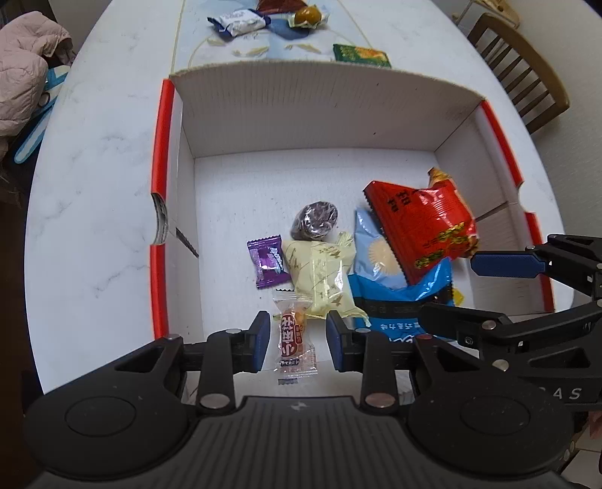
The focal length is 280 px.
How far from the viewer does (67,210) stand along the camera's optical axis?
0.22 m

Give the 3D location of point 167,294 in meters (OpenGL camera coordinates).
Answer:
(-0.066, -0.022, -0.131)

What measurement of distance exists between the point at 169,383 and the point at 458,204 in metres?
0.23

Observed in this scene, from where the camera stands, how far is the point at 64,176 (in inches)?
9.03

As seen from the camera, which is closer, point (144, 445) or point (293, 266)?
point (144, 445)

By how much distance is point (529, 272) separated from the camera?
5.54 inches

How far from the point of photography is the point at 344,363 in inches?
3.95

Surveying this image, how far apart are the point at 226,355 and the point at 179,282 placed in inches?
3.58

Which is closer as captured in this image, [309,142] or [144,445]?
[144,445]

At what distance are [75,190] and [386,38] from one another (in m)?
0.50

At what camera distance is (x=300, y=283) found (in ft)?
0.68

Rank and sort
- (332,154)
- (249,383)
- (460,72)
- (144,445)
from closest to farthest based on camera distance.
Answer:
(144,445), (249,383), (332,154), (460,72)

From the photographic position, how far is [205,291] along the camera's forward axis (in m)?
0.23

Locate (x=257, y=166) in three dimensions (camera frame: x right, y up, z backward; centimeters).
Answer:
(-3.9, 8.1, -26.0)

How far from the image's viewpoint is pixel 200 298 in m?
0.22

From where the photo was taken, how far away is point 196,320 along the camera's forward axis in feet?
0.65

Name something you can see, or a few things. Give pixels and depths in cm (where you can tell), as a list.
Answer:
- clear-wrapped red candy (295, 340)
- green packet (361, 55): 31.4 cm
- pale yellow packet (323, 278): 19.8 cm
- red chip bag (421, 222): 21.2 cm
- white-blue bar (236, 23): 29.4 cm
- dark foil-wrapped round snack (316, 220): 22.1 cm

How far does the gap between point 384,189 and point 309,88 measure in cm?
10.5
